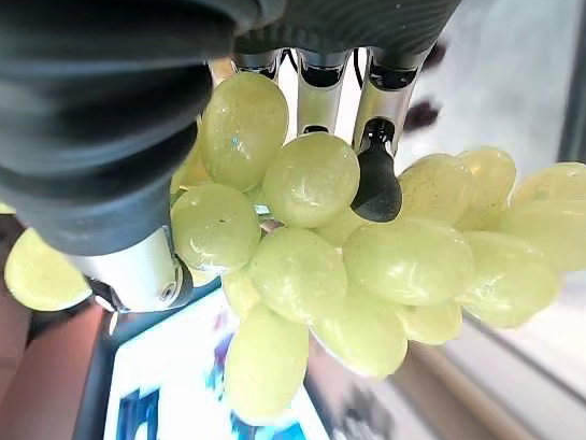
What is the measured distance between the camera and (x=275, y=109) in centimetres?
10.4

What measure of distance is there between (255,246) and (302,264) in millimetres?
16

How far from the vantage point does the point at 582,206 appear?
11.0 centimetres

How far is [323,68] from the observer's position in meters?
0.142

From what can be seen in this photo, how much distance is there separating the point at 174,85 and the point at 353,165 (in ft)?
0.170

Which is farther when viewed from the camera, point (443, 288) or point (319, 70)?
point (319, 70)

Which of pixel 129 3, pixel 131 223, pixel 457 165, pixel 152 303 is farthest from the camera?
pixel 457 165

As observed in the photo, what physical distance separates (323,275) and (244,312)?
36 millimetres

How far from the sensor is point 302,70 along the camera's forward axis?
0.495ft

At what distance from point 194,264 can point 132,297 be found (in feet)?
0.055

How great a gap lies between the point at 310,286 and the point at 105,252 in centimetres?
4.7

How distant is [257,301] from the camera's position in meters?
0.105

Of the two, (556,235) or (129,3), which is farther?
(556,235)

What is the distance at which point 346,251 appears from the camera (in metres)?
0.103

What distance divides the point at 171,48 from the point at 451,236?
8.3 cm

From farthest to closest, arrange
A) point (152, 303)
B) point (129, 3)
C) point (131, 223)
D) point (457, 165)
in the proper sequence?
point (457, 165)
point (152, 303)
point (131, 223)
point (129, 3)

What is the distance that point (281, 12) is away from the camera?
0.216ft

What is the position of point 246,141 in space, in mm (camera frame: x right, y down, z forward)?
(-13, -22, 96)

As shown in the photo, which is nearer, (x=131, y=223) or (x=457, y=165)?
(x=131, y=223)

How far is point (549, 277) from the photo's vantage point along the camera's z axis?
10.2cm

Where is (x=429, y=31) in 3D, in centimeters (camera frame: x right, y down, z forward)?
(3.3, -4.6, 8.6)

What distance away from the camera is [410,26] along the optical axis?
0.264 feet

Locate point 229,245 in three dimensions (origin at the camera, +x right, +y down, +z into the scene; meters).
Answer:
(-0.017, 0.007, 0.089)
